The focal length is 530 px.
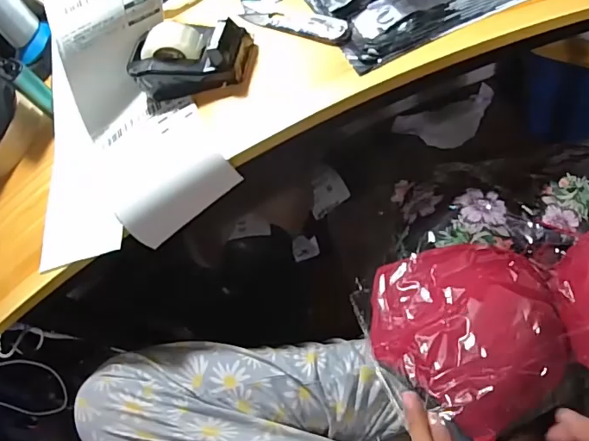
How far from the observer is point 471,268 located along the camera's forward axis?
0.390 metres

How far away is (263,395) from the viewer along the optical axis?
46.6 cm

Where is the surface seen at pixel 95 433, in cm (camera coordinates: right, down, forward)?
(-20.5, 18.1, 45.4)

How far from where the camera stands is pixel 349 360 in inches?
18.80

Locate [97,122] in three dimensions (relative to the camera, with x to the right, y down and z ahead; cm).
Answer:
(-19.0, -9.4, 46.6)

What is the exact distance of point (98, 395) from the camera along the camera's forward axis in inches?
18.26

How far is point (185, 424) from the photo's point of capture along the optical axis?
0.447 meters

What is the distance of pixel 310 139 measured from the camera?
1.089 meters

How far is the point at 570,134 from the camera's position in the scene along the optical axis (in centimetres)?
83.8

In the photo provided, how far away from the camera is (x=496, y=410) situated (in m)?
0.328

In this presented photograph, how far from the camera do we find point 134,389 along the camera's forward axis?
1.512 feet
